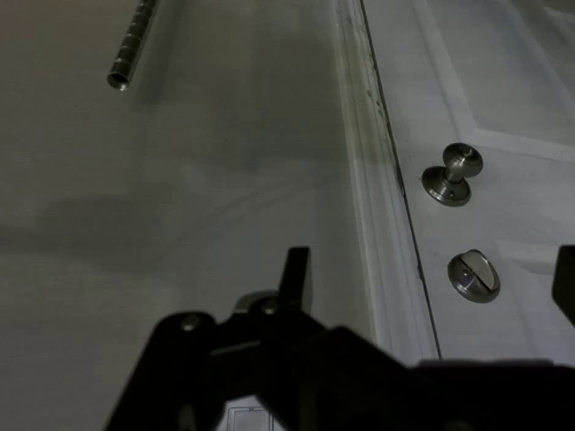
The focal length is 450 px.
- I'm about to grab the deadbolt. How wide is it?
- 0.048 m
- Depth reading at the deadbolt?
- 0.504 m
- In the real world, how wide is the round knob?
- 0.047 m
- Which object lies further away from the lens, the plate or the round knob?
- The round knob
